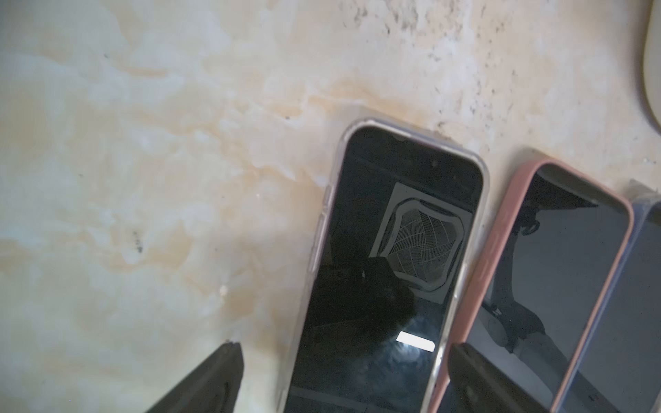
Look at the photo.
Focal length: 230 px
### Need the left-right offset of the pink-cased phone seen at (510, 205) wrt the fingertips.
Approximately 3.5 inches to the right.

### if the hand moves 3.3 inches straight ahead, does it still fall short of the pink-cased phone seen at (510, 205)
No

